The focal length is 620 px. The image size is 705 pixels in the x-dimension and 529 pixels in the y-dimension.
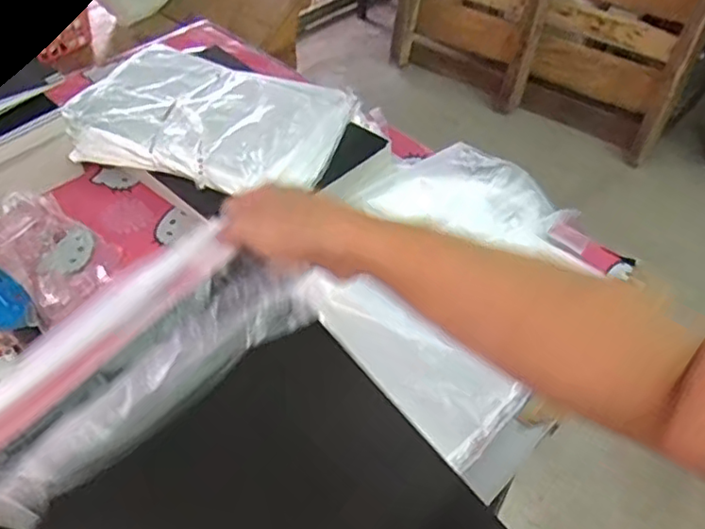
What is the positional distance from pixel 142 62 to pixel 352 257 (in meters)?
0.64

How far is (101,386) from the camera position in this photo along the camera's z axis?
40.2 centimetres

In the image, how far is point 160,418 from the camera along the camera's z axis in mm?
385

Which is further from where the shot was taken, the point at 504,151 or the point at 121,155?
the point at 504,151

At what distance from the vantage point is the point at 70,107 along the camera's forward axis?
818 millimetres

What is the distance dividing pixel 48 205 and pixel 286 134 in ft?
0.94

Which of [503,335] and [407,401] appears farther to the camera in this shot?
[407,401]

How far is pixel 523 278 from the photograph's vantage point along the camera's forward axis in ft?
1.23

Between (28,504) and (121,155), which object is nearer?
(28,504)

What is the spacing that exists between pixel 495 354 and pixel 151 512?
10.18 inches

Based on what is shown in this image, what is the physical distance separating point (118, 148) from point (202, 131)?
0.11 metres

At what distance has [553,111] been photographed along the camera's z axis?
6.617 feet

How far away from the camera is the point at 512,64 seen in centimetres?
203.8

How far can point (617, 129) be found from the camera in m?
1.97

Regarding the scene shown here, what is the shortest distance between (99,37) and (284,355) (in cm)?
161.0

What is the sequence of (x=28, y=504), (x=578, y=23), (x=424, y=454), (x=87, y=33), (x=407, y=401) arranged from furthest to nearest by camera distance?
(x=578, y=23), (x=87, y=33), (x=407, y=401), (x=424, y=454), (x=28, y=504)

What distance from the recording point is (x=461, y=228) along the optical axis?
75.4 centimetres

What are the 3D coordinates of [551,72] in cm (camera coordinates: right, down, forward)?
(64.0, -61.7, 198.3)

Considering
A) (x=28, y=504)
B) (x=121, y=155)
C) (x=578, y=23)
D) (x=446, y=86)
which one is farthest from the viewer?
(x=446, y=86)

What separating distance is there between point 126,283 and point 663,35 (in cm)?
170.7

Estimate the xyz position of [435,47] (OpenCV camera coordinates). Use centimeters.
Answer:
(28.7, -74.8, 213.1)

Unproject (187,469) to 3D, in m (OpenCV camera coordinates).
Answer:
(-0.119, 0.148, 0.447)

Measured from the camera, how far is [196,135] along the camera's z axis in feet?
2.53
